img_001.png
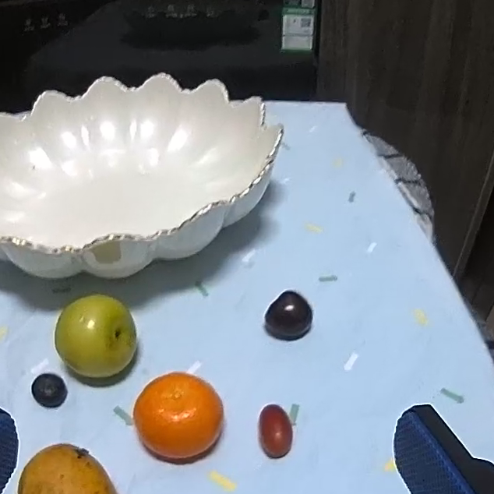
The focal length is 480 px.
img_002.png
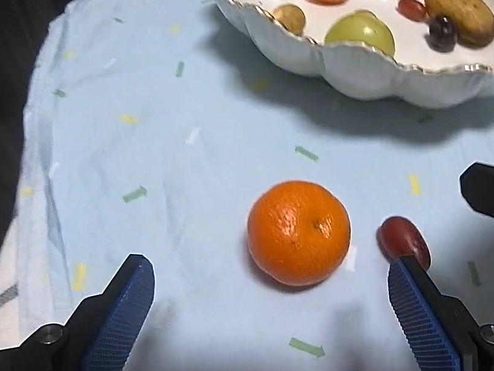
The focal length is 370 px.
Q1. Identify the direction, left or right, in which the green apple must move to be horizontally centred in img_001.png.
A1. right

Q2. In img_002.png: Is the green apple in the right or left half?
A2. right

